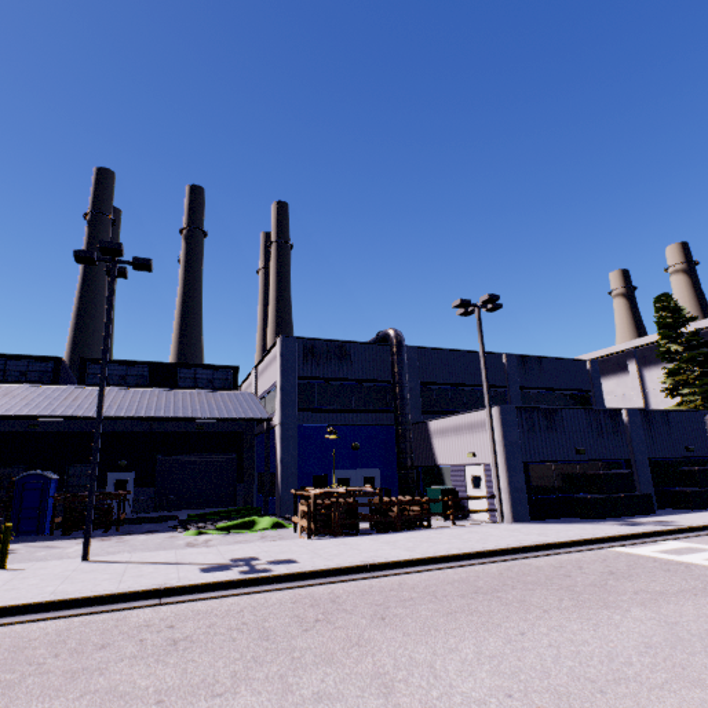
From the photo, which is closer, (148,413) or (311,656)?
(311,656)

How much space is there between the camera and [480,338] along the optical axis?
20.7 metres

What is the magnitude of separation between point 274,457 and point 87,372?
15590 millimetres

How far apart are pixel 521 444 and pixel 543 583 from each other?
1046cm

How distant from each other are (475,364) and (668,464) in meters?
11.8

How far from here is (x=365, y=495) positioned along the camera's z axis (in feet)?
56.8

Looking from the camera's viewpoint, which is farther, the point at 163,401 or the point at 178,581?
the point at 163,401

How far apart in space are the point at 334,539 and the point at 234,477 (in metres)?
15.8

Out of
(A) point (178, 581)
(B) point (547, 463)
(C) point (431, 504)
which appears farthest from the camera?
(C) point (431, 504)

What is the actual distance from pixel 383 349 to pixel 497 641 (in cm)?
2150

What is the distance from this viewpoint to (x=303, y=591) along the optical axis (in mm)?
9898

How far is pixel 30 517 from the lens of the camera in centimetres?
2003

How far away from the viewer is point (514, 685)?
5.44m

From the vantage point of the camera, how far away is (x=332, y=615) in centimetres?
823

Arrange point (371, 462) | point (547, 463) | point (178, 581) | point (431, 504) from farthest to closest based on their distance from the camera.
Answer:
point (371, 462), point (431, 504), point (547, 463), point (178, 581)

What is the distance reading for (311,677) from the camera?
5745mm

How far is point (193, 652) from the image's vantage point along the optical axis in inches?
261

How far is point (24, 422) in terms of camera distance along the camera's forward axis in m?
25.5

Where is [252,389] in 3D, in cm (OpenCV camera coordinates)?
(-755, 275, 3243)

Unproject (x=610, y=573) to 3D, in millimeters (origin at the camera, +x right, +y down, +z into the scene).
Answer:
(6254, 5411, 10845)

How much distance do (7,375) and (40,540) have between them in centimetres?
1510

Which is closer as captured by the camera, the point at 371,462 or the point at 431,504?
the point at 431,504

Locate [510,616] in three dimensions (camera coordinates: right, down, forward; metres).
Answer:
(2.81, 4.77, 7.94)
